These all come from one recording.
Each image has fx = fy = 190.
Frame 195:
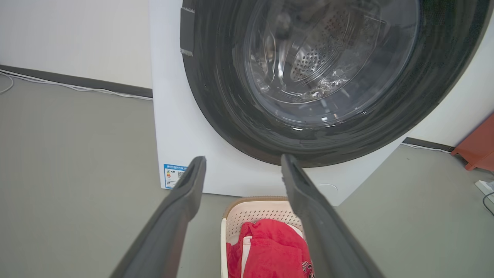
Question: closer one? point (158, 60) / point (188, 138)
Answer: point (158, 60)

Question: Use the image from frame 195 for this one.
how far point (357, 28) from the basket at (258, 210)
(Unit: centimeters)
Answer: 46.4

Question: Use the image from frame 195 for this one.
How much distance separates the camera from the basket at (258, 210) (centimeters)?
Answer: 50.1

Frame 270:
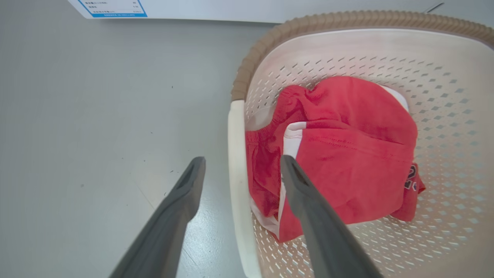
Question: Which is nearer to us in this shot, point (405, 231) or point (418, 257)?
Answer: point (418, 257)

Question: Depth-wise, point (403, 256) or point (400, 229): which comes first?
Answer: point (403, 256)

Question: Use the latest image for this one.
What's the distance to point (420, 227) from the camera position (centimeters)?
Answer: 23.8

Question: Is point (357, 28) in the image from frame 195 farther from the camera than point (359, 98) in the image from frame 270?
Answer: yes

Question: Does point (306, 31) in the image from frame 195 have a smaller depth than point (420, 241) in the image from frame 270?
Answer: no

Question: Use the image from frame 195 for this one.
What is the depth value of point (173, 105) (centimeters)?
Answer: 40.5

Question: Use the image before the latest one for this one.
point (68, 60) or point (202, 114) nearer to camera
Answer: point (202, 114)

